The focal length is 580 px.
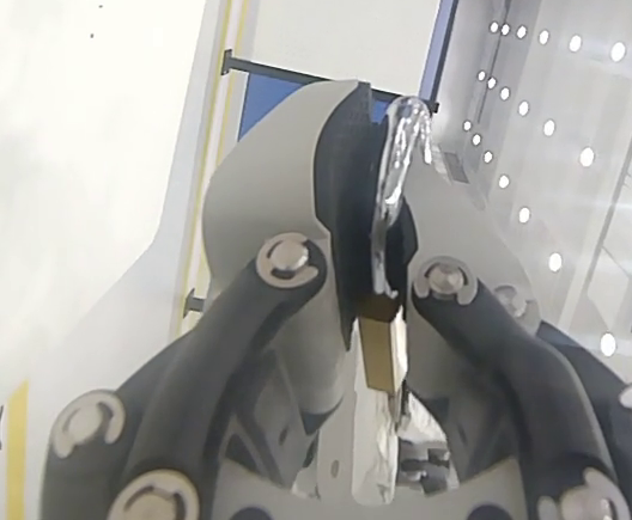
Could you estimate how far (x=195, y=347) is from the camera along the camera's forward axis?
85mm

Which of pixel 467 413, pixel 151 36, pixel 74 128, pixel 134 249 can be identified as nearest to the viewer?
pixel 467 413

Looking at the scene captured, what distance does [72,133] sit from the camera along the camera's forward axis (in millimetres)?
404

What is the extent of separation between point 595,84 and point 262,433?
21.949 ft

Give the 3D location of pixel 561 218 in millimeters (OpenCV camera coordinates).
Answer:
(2786, -439, 6281)

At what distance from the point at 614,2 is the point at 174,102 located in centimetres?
637.9

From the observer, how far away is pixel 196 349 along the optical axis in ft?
0.28

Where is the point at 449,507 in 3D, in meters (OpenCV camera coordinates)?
(0.015, 0.027, 0.067)

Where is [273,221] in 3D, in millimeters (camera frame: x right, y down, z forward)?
(-7, -7, 104)

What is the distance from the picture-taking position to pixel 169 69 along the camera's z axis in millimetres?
544

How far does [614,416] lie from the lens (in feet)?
0.24

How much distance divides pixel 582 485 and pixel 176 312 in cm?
367.0

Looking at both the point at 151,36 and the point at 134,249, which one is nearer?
the point at 151,36

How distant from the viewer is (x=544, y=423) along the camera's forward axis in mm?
72

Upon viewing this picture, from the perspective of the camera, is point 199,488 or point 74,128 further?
point 74,128

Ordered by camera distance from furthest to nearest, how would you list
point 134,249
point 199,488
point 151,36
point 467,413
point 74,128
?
point 134,249 > point 151,36 > point 74,128 > point 467,413 > point 199,488

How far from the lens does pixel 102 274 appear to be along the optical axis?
1.827ft

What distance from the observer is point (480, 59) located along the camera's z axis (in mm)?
6878

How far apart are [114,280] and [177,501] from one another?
0.55 m

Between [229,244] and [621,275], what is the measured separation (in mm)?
6083

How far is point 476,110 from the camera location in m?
7.16

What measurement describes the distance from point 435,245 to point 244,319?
36mm
